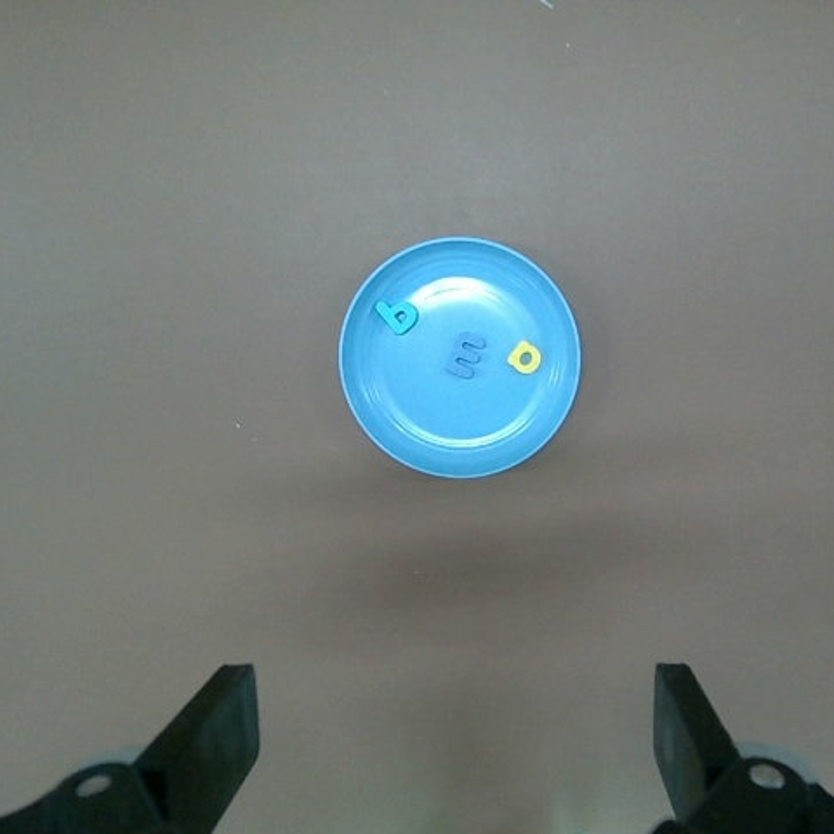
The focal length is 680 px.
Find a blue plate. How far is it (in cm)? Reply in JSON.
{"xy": [457, 334], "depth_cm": 56.6}
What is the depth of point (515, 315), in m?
0.565
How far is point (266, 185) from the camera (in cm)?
54.8
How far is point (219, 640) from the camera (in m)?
0.616
